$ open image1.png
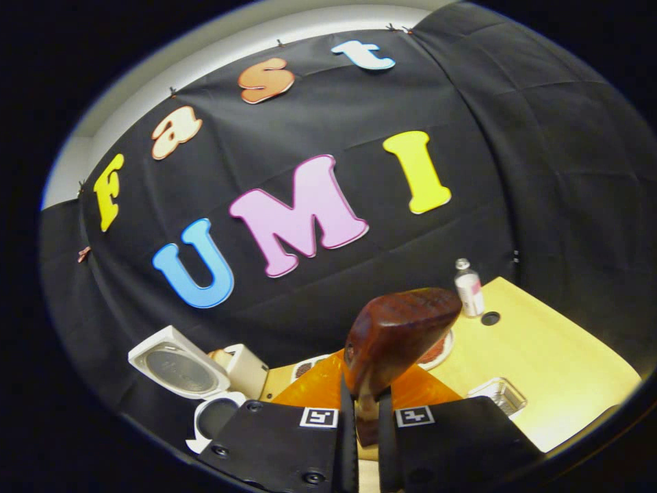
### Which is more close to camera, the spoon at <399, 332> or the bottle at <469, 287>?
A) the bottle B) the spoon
B)

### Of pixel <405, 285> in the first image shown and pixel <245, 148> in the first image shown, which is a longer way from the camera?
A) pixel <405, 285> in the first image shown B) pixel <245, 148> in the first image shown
A)

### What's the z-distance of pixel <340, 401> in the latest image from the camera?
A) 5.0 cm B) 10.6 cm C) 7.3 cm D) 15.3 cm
C)

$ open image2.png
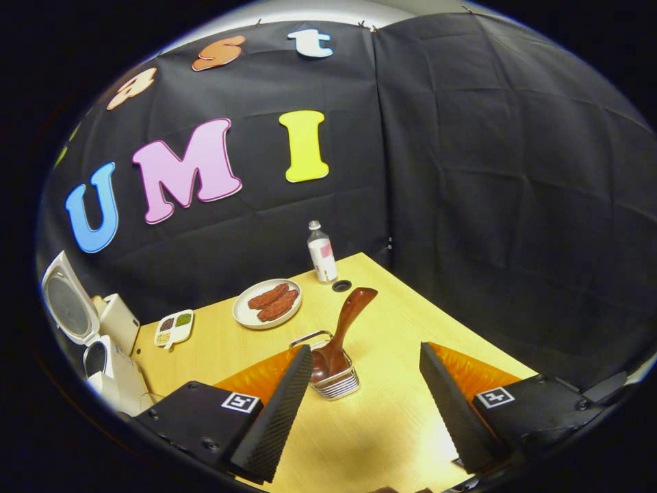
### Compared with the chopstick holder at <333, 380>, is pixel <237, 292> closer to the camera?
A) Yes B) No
B)

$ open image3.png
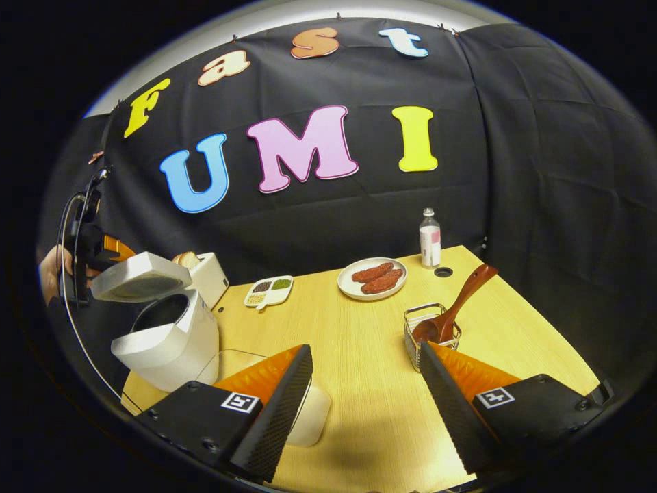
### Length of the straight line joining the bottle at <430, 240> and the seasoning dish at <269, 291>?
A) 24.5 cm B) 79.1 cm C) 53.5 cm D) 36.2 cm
C)

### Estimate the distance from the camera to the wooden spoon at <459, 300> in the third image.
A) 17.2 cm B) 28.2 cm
B)

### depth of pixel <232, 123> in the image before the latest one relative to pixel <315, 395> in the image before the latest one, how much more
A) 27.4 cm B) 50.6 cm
A)

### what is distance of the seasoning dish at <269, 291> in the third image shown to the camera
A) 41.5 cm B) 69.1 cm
B)

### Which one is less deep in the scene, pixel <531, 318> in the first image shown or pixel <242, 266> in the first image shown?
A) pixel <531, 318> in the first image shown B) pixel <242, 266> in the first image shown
A)

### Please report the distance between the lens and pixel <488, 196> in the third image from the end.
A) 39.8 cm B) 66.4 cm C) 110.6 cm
B)

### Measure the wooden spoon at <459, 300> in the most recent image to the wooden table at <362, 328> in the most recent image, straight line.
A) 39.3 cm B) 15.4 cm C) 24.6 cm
C)

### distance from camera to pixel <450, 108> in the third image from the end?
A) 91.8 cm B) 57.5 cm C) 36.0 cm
B)

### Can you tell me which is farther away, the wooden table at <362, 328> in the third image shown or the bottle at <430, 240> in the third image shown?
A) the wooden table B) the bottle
B)

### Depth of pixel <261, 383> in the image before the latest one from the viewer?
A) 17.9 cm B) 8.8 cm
B)

